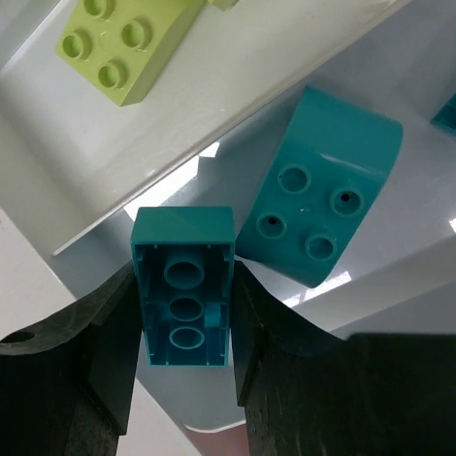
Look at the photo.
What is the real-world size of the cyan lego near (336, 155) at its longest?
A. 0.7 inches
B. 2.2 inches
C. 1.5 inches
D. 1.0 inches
B. 2.2 inches
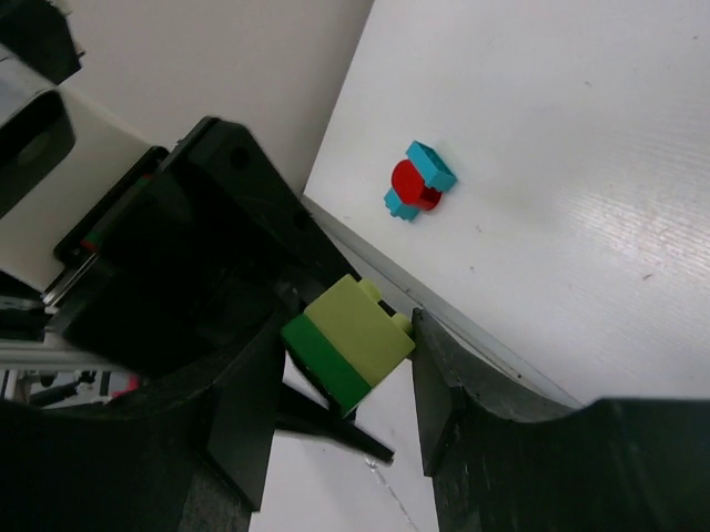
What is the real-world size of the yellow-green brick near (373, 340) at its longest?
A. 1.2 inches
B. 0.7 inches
A. 1.2 inches
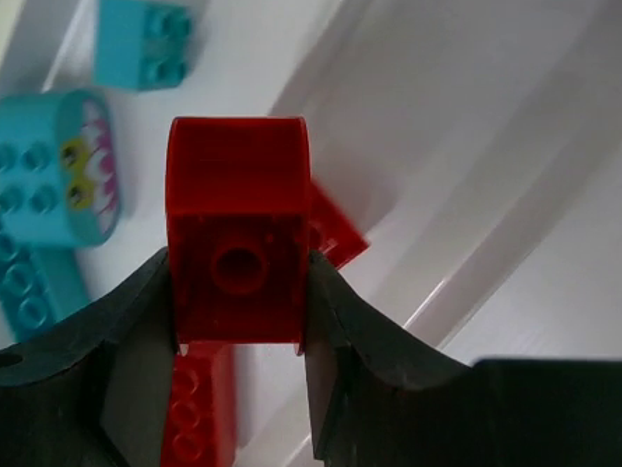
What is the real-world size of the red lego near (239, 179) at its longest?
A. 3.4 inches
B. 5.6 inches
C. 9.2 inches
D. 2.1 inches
D. 2.1 inches
